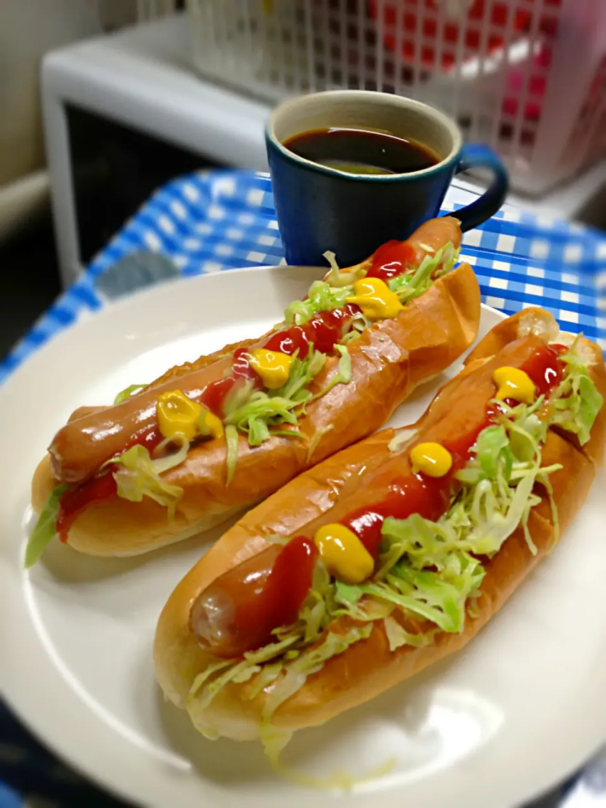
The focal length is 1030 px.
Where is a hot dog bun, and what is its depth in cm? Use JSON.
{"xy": [283, 455], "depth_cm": 28.8}
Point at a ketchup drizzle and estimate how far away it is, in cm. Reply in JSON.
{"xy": [391, 505], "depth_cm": 25.6}
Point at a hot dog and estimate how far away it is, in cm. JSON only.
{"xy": [259, 403], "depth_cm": 28.5}
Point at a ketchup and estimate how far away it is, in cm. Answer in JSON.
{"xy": [244, 370], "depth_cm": 28.6}
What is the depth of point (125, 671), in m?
0.252
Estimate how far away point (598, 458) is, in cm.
29.6
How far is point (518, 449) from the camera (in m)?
0.280
